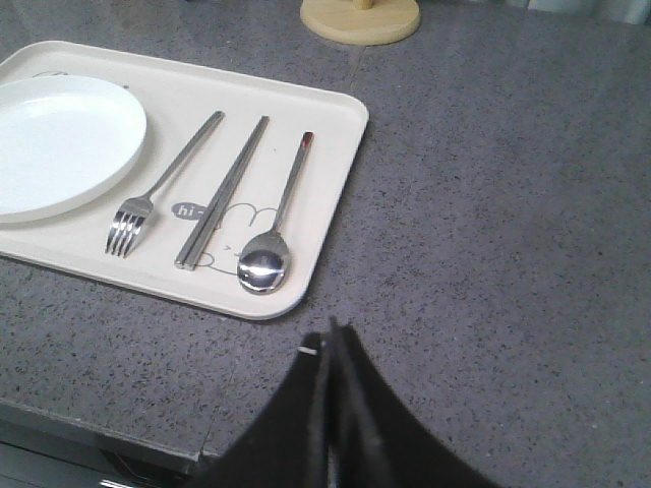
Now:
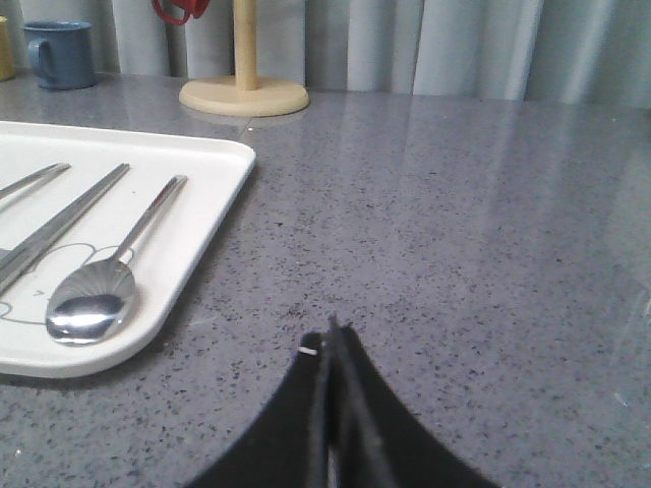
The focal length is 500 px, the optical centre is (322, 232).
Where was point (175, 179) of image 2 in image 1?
[305, 138]
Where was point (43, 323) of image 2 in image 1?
[235, 274]
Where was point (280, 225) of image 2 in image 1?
[384, 194]
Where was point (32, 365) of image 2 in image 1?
[240, 313]
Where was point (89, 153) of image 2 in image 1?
[235, 97]
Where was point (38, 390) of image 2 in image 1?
[240, 322]
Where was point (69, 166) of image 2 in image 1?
[224, 114]
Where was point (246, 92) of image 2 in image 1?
[362, 11]
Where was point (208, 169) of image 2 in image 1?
[328, 123]
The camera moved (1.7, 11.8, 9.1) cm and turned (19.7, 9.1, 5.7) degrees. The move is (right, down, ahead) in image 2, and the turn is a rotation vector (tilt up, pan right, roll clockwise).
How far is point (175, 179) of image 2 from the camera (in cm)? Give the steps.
Same point in image 1: (305, 138)
Lens distortion: small
Corrected for the turn = (305, 138) rotated by (-19.7, -9.1, -5.7) degrees = (223, 318)
Shift in y = 318 − 179 = 139 px
Pixels from centre = 318 − 232 = 86 px
Depth = (focal length × move down − pixels from centre × move ahead) ÷ shift = (500 × 11.8 − 86 × 9.1) ÷ 139 = (5900 − 782.6) ÷ 139 = 5117.4 ÷ 139 = 36.8 cm
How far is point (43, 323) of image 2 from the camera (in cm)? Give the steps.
Same point in image 1: (235, 274)
Lens distortion: small
Corrected for the turn = (235, 274) rotated by (-19.7, -9.1, -5.7) degrees = (151, 481)
Shift in y = 481 − 323 = 158 px
Pixels from centre = 481 − 232 = 249 px
Depth = (focal length × move down − pixels from centre × move ahead) ÷ shift = (500 × 11.8 − 249 × 9.1) ÷ 158 = (5900 − 2265.9) ÷ 158 = 3634.1 ÷ 158 = 23.0 cm
